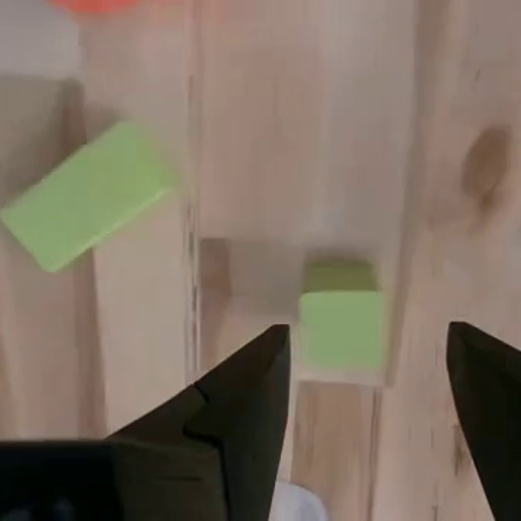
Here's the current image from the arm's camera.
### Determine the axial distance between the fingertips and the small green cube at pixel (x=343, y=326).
0.058 m

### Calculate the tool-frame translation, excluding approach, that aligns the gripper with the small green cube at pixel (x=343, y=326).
0.006 m to the left and 0.027 m down

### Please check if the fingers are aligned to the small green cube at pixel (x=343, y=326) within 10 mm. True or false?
false

